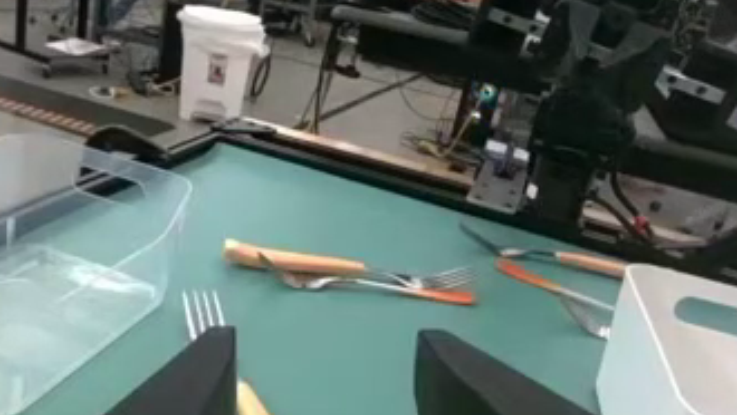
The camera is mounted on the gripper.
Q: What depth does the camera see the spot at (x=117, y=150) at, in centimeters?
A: 67.1 centimeters
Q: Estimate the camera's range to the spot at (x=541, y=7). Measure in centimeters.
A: 59.0 centimeters
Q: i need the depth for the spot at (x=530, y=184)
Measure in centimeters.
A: 76.1 centimeters
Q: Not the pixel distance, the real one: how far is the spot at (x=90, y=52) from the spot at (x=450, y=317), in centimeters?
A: 441.1 centimeters
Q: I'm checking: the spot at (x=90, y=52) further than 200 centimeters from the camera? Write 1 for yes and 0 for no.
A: 1
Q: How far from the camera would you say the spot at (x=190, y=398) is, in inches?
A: 3.0 inches
